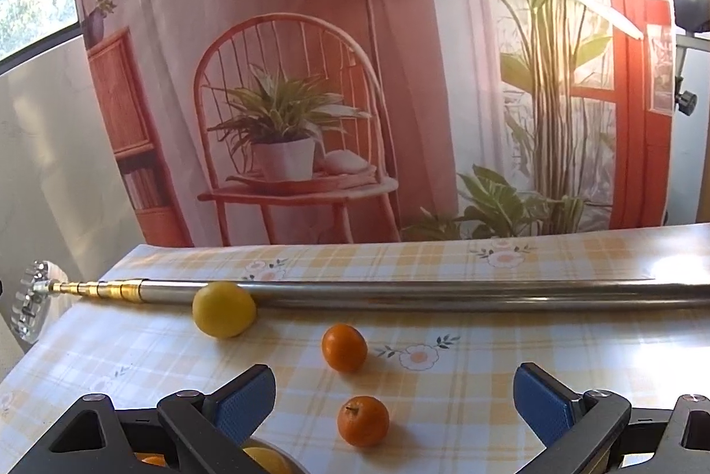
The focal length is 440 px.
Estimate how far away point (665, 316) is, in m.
0.326
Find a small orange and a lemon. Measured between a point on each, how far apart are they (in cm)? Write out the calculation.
Small orange: at (364, 415), depth ≈ 26.9 cm
Lemon: at (223, 308), depth ≈ 37.9 cm
Difference in the image plane ≈ 15.1 cm
Depth difference = 37.9 − 26.9 = 11.0 cm
Total distance = √(difference in the image plane² + depth difference²) = √(15.1² + 11.0²) = 18.7 cm
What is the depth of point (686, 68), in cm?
67.4
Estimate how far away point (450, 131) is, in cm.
71.4
